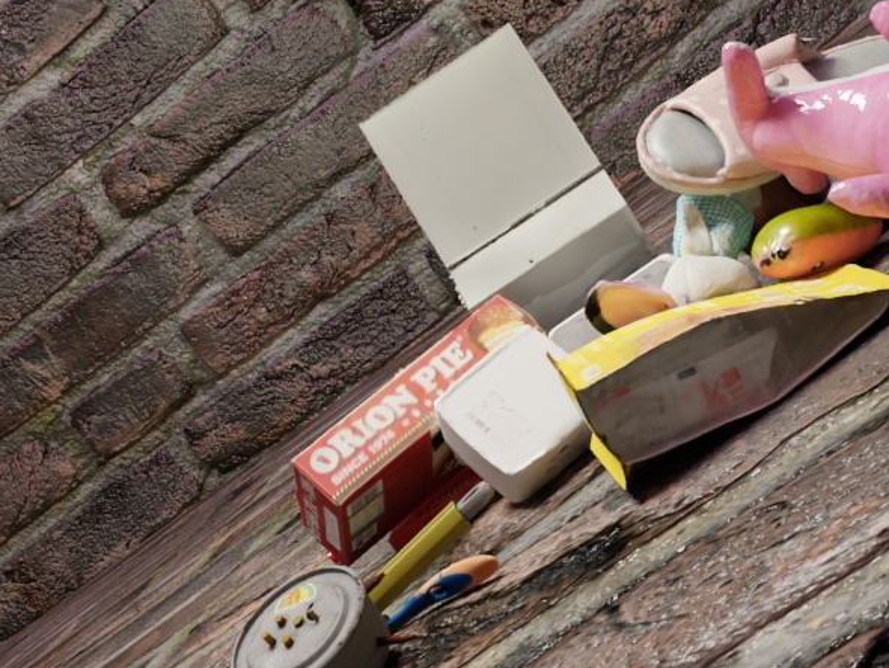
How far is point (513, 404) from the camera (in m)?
1.04
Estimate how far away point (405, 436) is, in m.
1.12
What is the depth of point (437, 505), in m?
1.19
